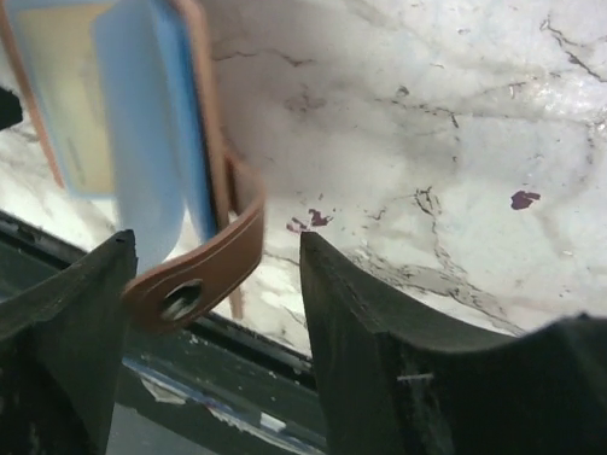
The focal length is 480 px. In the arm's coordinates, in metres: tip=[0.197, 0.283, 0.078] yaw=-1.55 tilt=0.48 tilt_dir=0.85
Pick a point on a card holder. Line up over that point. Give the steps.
Card holder: pixel (179, 289)
Where the gripper would land: (217, 242)
Gap right in the picture ≈ 0.003 m
Gap up in the picture ≈ 0.008 m, after correcting for the viewing angle (in raw pixels, the point is below the landing spot)
Picture right, in the arm's axes = (cos(yaw), sin(yaw)) = (cos(-1.55), sin(-1.55)) = (0.021, -1.000)
Picture up, in the arm's axes = (-sin(yaw), cos(yaw)) = (1.000, 0.021)
Move = gap right × picture right + gap up × picture up = 0.003 × (0.021, -1.000) + 0.008 × (1.000, 0.021) = (0.008, -0.003) m
Target = tip + move = (0.197, 0.283) + (0.008, -0.003) = (0.205, 0.280) m
Distance to move = √(0.008² + (-0.003)²) = 0.009 m
Lined up to begin with (within 0.02 m)? 0.009 < 0.02, so yes
